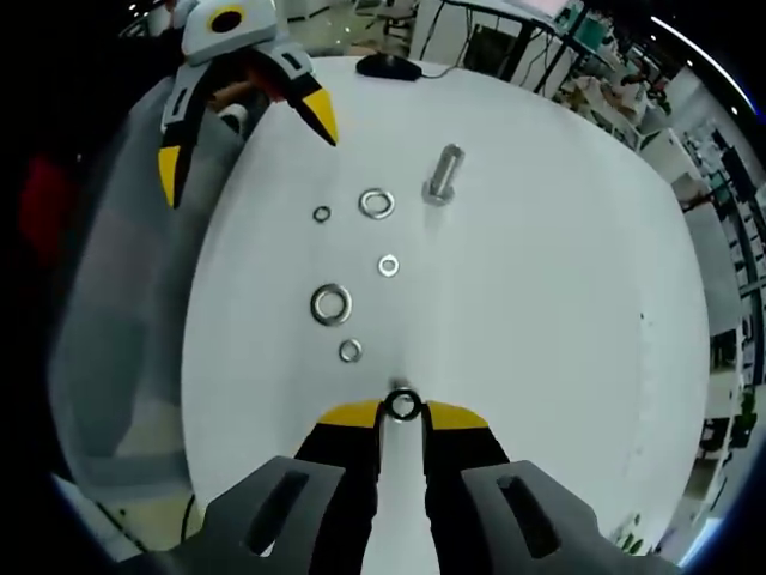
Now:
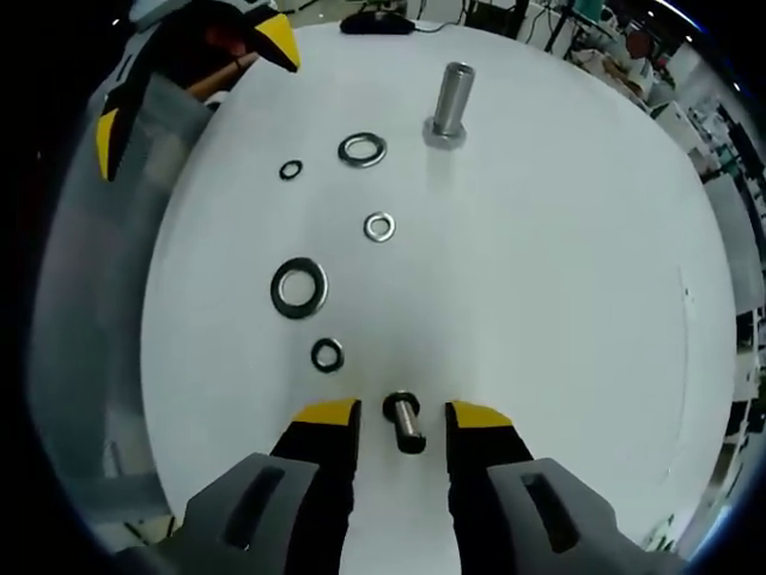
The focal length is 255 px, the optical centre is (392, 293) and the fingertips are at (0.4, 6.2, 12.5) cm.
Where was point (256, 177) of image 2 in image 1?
[291, 216]
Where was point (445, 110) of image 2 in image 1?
[440, 179]
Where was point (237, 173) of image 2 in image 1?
[274, 209]
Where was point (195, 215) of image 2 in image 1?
[238, 239]
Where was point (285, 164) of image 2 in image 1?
[317, 209]
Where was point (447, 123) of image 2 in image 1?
[440, 188]
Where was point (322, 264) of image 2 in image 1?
[347, 289]
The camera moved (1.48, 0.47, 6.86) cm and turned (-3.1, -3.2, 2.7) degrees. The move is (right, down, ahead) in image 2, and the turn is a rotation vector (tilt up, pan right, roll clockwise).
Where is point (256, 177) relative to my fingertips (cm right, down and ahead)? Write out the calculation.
Match in image 1: (291, 216)
Lens distortion: too large to triangulate
Depth by eye ~ 15.9 cm
Right of the camera ~ -10.3 cm
Down from the camera ~ -8.7 cm
Offset = (right, down, depth) - fingertips = (-10.3, -8.7, 15.9) - (0.4, 6.2, 12.5) = (-10.7, -14.9, 3.4) cm
Between the fingers? no
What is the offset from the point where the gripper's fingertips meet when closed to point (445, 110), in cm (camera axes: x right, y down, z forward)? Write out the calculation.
Match in image 1: (440, 179)
Lens distortion: too large to triangulate
Depth by eye ~ 13.7 cm
Right of the camera ~ 3.6 cm
Down from the camera ~ -12.3 cm
Offset = (right, down, depth) - fingertips = (3.6, -12.3, 13.7) - (0.4, 6.2, 12.5) = (3.2, -18.5, 1.2) cm
Between the fingers? no
